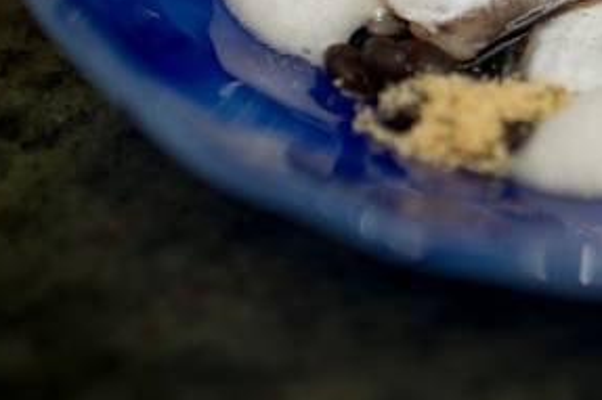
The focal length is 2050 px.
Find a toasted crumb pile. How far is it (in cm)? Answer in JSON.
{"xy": [458, 118], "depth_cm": 34.2}
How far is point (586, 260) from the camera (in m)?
0.30
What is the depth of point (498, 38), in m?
0.38
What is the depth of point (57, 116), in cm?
37.3
